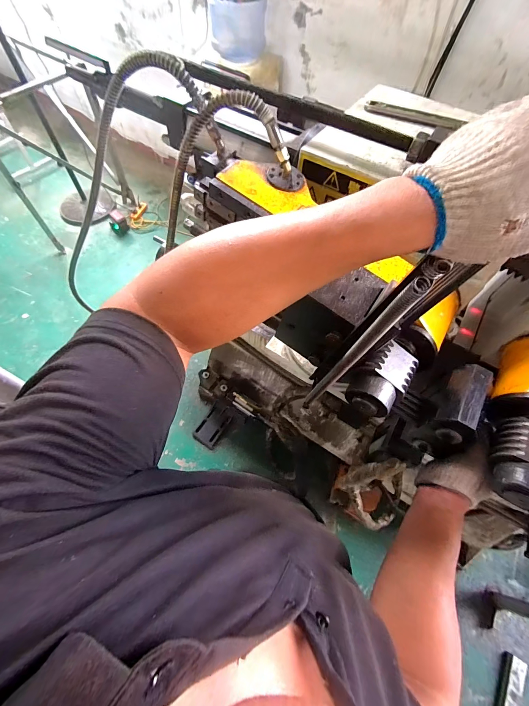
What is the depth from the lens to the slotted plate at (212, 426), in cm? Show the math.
Edge pixels: (228, 406), (200, 444)
Actual size across the view ≈ 24.8 cm
Size in pixels = √((228 − 200)² + (444 − 406)²) = 47 px
Focal length ≈ 290 px
Distance = focal length × actual size ÷ size in pixels = 290 × 24.8 ÷ 47 = 153.0 cm
